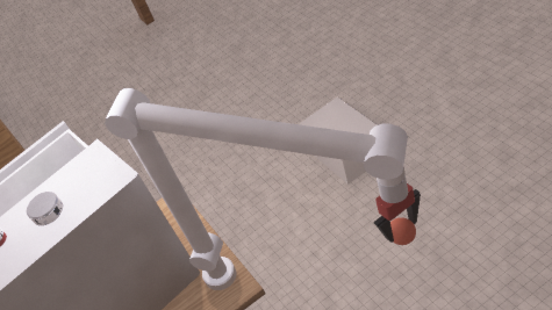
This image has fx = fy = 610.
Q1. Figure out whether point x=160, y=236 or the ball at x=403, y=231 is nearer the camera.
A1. The ball at x=403, y=231

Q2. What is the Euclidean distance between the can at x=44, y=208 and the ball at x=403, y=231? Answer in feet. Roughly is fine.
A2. About 3 feet

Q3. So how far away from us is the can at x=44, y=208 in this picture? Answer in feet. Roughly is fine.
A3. About 5 feet

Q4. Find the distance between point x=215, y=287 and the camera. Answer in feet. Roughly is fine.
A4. About 6 feet

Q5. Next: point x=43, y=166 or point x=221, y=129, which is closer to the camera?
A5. Point x=221, y=129

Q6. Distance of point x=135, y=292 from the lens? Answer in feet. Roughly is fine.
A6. About 5 feet

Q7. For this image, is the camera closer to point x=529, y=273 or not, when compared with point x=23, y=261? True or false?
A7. False

